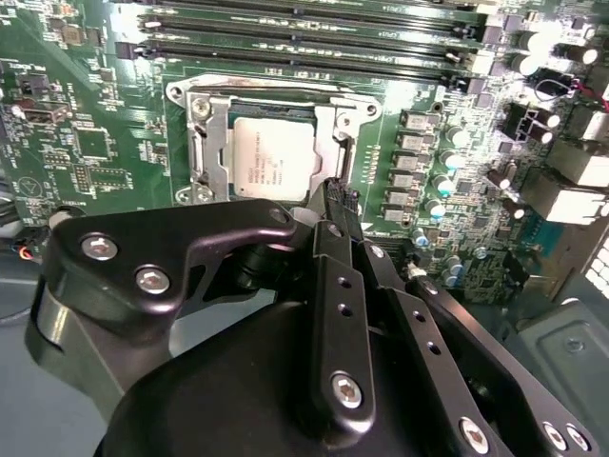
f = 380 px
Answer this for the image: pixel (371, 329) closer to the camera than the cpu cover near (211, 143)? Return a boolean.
True
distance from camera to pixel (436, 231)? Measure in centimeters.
About 21.9 centimeters.
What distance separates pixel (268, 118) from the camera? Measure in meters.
About 0.179 meters.
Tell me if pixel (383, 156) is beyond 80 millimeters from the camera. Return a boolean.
True
